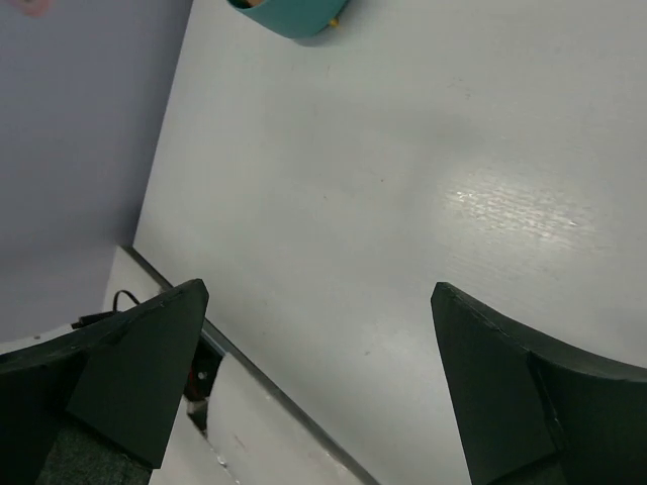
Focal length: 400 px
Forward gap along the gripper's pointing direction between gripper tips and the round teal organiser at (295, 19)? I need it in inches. around 14.7 in
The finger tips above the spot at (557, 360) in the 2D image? yes
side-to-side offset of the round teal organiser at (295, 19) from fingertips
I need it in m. left by 0.036 m
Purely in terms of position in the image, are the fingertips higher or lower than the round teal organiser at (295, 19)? lower
